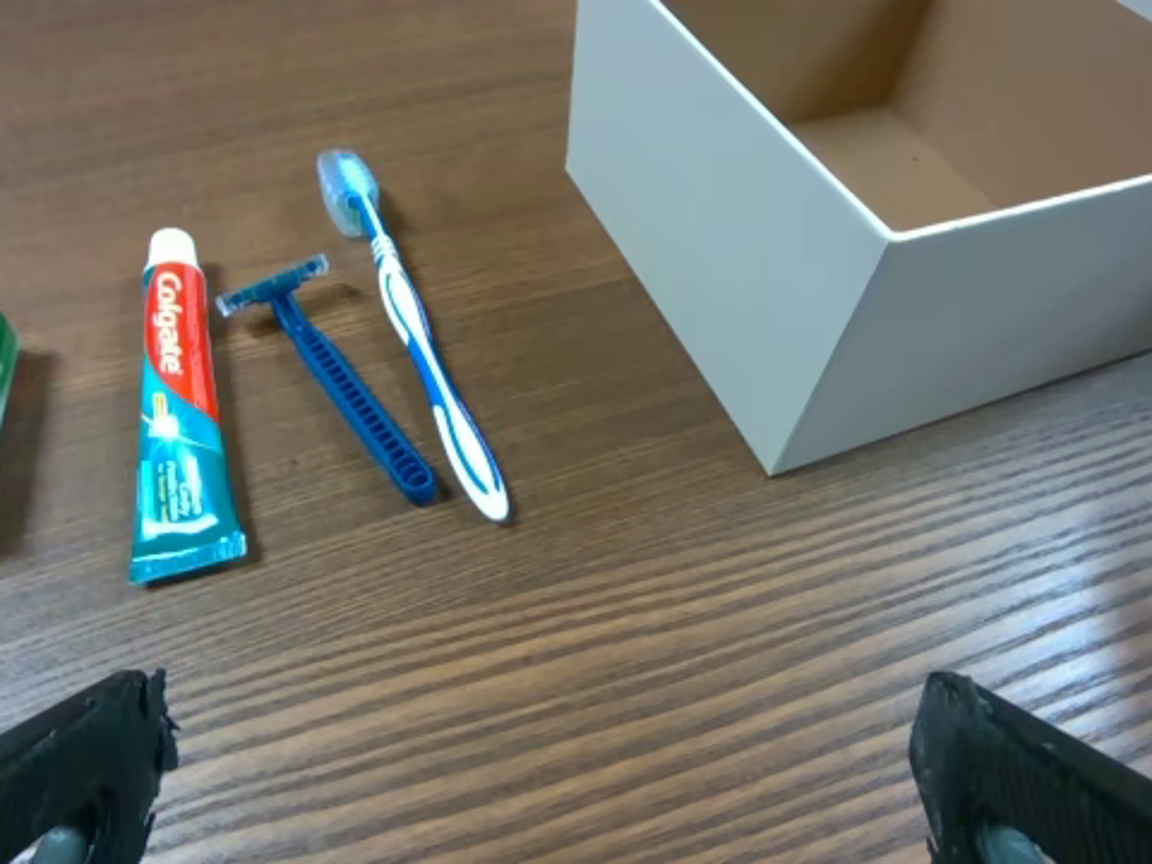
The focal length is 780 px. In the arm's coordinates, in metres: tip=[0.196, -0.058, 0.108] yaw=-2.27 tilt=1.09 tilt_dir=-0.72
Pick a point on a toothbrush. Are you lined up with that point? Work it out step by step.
Toothbrush: pixel (346, 181)
Going straight down, the gripper lands at: (524, 859)
Offset right in the picture ≈ -0.077 m
Offset up in the picture ≈ 0.241 m
Picture right, in the arm's axes = (cos(yaw), sin(yaw)) = (cos(-2.27), sin(-2.27)) = (-0.644, -0.765)
Picture up, in the arm's axes = (-sin(yaw), cos(yaw)) = (0.765, -0.644)
Move = offset right × picture right + offset up × picture up = -0.077 × (-0.644, -0.765) + 0.241 × (0.765, -0.644) = (0.234, -0.096) m
Goal = tip + move = (0.196, -0.058) + (0.234, -0.096) = (0.430, -0.154) m
Distance to move = √(0.234² + (-0.096)²) = 0.253 m
Lined up (within 0.02 m)? 0.253 ≥ 0.02, so no
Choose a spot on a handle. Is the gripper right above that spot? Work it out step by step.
Handle: pixel (464, 445)
Going straight down, the gripper lands at: (524, 859)
Offset right in the picture ≈ -0.022 m
Offset up in the picture ≈ 0.119 m
Picture right, in the arm's axes = (cos(yaw), sin(yaw)) = (cos(-2.27), sin(-2.27)) = (-0.644, -0.765)
Picture up, in the arm's axes = (-sin(yaw), cos(yaw)) = (0.765, -0.644)
Move = offset right × picture right + offset up × picture up = -0.022 × (-0.644, -0.765) + 0.119 × (0.765, -0.644) = (0.105, -0.060) m
Goal = tip + move = (0.196, -0.058) + (0.105, -0.060) = (0.301, -0.118) m
Distance to move = √(0.105² + (-0.060)²) = 0.121 m
Lined up (within 0.02 m)? 0.121 ≥ 0.02, so no
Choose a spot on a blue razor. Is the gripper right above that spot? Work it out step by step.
Blue razor: pixel (363, 411)
Going straight down, the gripper lands at: (524, 859)
Offset right in the picture ≈ -0.057 m
Offset up in the picture ≈ 0.135 m
Picture right, in the arm's axes = (cos(yaw), sin(yaw)) = (cos(-2.27), sin(-2.27)) = (-0.644, -0.765)
Picture up, in the arm's axes = (-sin(yaw), cos(yaw)) = (0.765, -0.644)
Move = offset right × picture right + offset up × picture up = -0.057 × (-0.644, -0.765) + 0.135 × (0.765, -0.644) = (0.140, -0.043) m
Goal = tip + move = (0.196, -0.058) + (0.140, -0.043) = (0.336, -0.101) m
Distance to move = √(0.140² + (-0.043)²) = 0.146 m
Lined up (within 0.02 m)? 0.146 ≥ 0.02, so no
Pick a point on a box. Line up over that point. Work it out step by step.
Box: pixel (922, 190)
Going straight down, the gripper lands at: (524, 859)
Offset right in the picture ≈ 0.179 m
Offset up in the picture ≈ 0.276 m
Picture right, in the arm's axes = (cos(yaw), sin(yaw)) = (cos(-2.27), sin(-2.27)) = (-0.644, -0.765)
Picture up, in the arm's axes = (-sin(yaw), cos(yaw)) = (0.765, -0.644)
Move = offset right × picture right + offset up × picture up = 0.179 × (-0.644, -0.765) + 0.276 × (0.765, -0.644) = (0.096, -0.315) m
Goal = tip + move = (0.196, -0.058) + (0.096, -0.315) = (0.292, -0.373) m
Distance to move = √(0.096² + (-0.315)²) = 0.329 m
Lined up before the move (within 0.02 m)? 0.329 ≥ 0.02, so no
